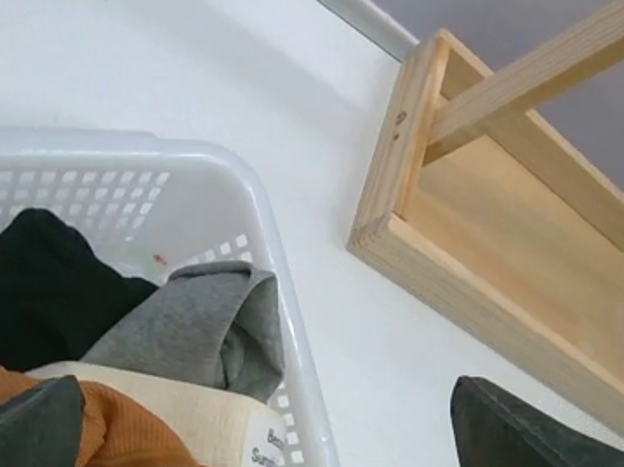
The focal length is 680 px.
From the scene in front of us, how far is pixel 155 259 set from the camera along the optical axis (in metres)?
0.423

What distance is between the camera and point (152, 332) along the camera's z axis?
0.999ft

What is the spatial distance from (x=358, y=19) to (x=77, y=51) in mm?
290

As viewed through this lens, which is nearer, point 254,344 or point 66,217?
point 254,344

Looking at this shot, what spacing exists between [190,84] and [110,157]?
0.619ft

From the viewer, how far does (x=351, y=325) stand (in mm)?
528

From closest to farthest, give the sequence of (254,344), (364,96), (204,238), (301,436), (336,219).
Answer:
(254,344) < (301,436) < (204,238) < (336,219) < (364,96)

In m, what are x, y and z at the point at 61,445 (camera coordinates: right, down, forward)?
(-0.051, 0.043, 0.134)

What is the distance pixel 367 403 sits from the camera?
511 mm

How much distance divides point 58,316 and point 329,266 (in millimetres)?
270

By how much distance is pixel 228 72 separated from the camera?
0.540 meters

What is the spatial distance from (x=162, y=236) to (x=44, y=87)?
0.130 m

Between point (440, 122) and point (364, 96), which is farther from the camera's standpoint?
point (364, 96)

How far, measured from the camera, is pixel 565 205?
0.761 m

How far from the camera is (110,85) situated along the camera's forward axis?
473mm

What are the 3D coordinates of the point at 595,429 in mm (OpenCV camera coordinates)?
(287, 199, 674)

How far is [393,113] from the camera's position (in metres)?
0.622

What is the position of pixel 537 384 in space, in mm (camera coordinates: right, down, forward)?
(216, 145, 643)

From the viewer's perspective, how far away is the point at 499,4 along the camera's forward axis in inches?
25.93

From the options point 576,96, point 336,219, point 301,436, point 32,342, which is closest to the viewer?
point 32,342

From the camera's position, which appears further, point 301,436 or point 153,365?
point 301,436

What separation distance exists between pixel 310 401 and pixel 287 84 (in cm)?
30.6

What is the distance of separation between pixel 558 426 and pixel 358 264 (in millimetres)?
447
